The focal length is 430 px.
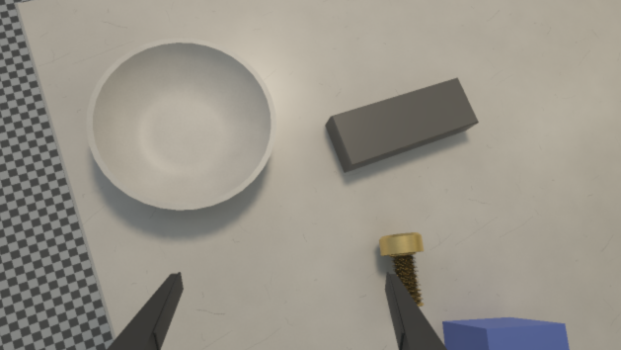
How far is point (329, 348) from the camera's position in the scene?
239mm

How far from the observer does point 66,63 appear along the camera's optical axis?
25.0 centimetres

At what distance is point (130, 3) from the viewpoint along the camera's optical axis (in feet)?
0.88

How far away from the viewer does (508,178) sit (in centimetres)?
28.8

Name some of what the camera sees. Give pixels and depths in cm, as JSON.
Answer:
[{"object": "block", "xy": [400, 124], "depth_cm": 26.3}, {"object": "bolt", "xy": [404, 259], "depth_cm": 24.1}]

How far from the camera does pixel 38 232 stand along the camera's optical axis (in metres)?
0.85

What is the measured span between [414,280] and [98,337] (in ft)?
2.61

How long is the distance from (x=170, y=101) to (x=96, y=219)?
0.256 ft

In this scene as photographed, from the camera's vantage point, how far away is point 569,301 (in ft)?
0.90

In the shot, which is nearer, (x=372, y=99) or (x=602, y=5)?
(x=372, y=99)

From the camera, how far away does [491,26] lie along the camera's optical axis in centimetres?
31.7

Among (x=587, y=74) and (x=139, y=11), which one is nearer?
(x=139, y=11)

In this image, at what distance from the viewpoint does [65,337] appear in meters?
0.82

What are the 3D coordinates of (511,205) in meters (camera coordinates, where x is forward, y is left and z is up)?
(0.284, -0.134, -0.020)

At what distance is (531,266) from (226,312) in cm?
19.4

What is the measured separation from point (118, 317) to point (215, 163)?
0.313 feet

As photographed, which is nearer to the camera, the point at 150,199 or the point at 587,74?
the point at 150,199

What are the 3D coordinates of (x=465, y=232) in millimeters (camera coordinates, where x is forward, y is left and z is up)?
(272, -99, -37)
